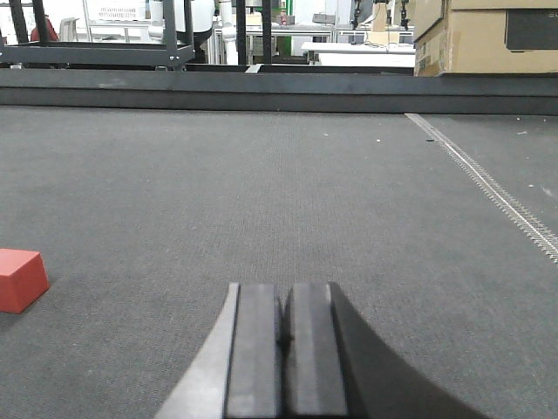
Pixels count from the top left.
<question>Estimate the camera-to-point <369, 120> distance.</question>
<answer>87.9 cm.</answer>
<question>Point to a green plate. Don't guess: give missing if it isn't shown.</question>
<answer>missing</answer>
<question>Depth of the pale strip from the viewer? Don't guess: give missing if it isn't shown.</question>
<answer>58.4 cm.</answer>
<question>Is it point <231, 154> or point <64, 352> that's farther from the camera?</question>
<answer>Point <231, 154>.</answer>
